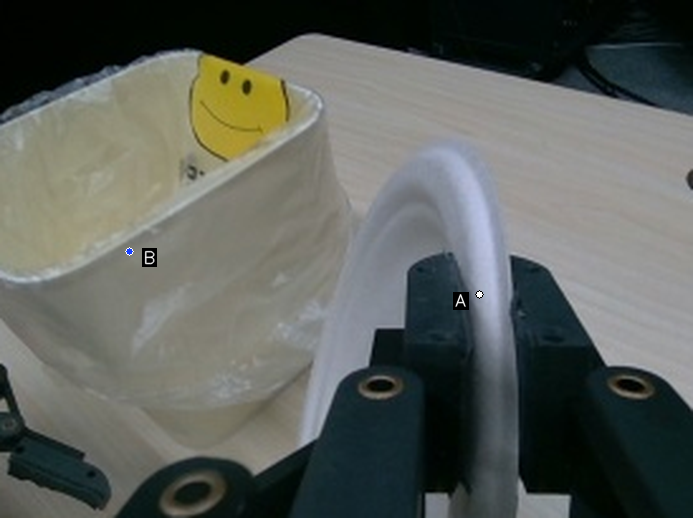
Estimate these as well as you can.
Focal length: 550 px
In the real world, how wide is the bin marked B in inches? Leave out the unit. 6.5
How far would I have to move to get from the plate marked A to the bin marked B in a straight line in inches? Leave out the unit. 6.8
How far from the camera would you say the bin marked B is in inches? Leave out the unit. 8.2
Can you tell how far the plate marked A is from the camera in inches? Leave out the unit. 3.4
